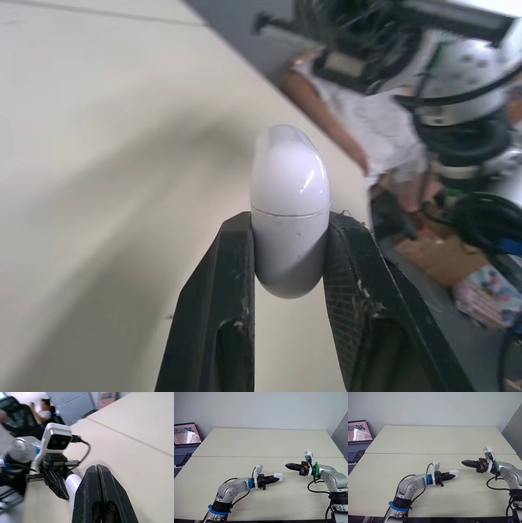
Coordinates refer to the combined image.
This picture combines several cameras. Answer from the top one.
To grasp the case @ (289, 209), what opening width is needed?

20 mm

How big is the case @ (289, 209) along its longest side?

48 mm

What depth does the camera see the case @ (289, 209) at?

75 mm

